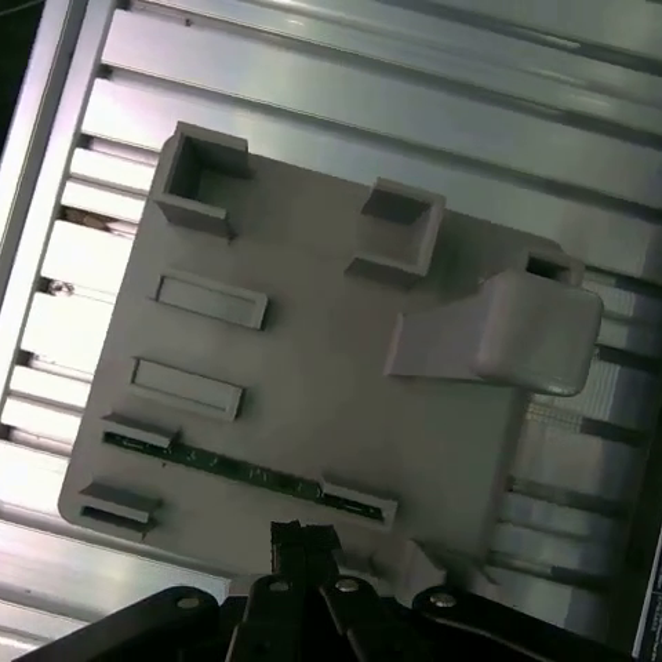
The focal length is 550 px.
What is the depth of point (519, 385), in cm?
14.7
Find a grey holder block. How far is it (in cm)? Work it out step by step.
Position in the image: (195, 155)
Opposite edges: (189, 227), (214, 131)
Size in pixels = sqrt((214 - 189)**2 + (227 - 131)**2) = 99 px
Real size ~ 4.6 cm
Distance from the camera = focal length * real size / size in pixels = 550 * 4.6 / 99 = 25.6 cm
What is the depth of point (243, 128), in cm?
29.1
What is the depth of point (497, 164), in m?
0.29
